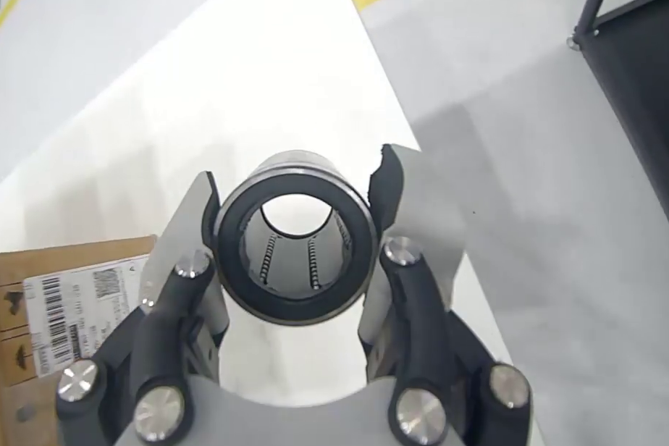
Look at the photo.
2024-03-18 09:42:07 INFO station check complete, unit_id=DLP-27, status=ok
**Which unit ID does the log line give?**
DLP-27

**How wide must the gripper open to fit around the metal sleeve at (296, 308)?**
About 4.9 cm

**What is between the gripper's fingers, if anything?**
A hollow metal cylinder with a dark rim

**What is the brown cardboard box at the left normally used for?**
Packing and shipping goods

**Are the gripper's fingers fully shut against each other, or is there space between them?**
The gripper is partly open, with space between its fingers.

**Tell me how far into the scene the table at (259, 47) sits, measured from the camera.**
About 32.3 cm

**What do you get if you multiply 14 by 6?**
Multiplying 14 by 6 gives 84.

